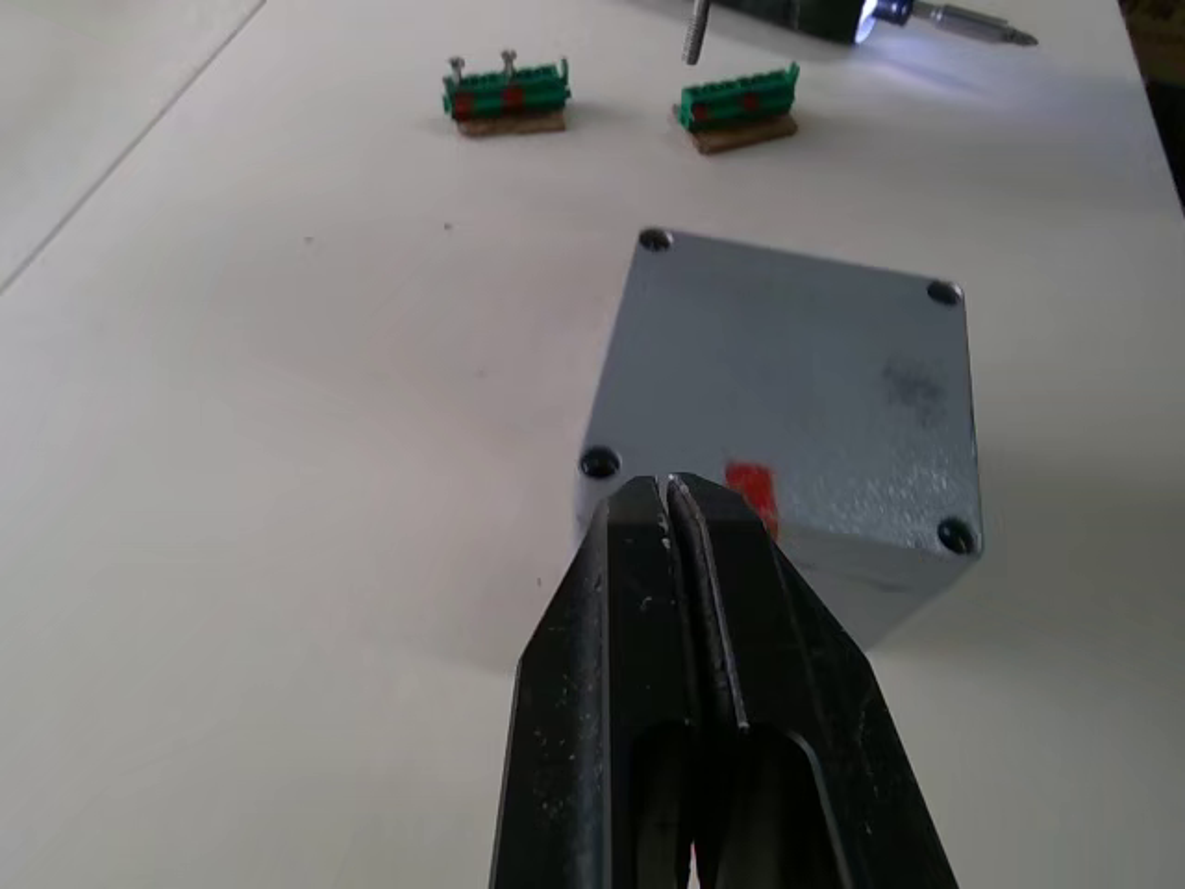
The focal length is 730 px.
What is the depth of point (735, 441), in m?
0.131
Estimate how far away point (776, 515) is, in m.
0.125
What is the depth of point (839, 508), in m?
0.125
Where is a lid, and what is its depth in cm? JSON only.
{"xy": [787, 397], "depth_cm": 13.7}
